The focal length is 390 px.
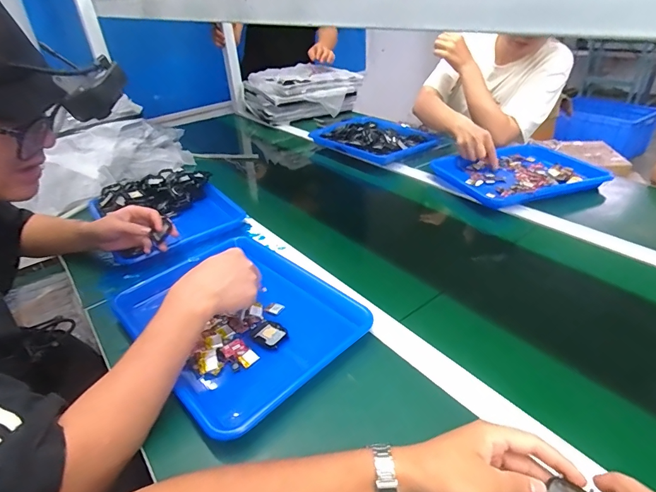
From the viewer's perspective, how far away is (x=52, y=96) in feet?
1.312

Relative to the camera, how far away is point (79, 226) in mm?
675

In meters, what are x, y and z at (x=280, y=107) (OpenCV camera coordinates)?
(-0.161, -0.463, 1.314)

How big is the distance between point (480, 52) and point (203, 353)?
1033 millimetres

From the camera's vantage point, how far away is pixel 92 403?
15.58 inches

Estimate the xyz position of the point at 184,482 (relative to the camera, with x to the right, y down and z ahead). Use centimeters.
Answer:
(-11.9, 19.6, 32.6)

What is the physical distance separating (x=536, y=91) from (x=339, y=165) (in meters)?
0.569

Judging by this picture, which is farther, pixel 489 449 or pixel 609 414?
pixel 609 414

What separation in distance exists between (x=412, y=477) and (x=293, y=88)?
1225 mm

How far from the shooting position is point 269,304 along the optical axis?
0.574 meters

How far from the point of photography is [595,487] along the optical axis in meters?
0.318

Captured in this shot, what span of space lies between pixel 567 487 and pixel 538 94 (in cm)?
98.4

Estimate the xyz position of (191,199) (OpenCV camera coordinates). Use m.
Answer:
(-0.296, -0.101, 0.852)

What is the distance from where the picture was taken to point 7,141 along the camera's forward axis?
0.402 m

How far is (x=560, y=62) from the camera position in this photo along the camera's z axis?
0.997 meters

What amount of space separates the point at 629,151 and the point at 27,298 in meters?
3.045

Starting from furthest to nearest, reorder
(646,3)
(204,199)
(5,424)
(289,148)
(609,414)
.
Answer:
1. (289,148)
2. (204,199)
3. (609,414)
4. (5,424)
5. (646,3)

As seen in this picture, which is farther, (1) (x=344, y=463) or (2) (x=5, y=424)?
(2) (x=5, y=424)

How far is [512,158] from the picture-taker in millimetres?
945

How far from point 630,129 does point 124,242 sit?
8.635 ft

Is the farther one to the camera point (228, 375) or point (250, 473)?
point (228, 375)

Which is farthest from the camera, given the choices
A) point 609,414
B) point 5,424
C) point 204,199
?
point 204,199

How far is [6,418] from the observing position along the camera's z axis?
1.205 feet
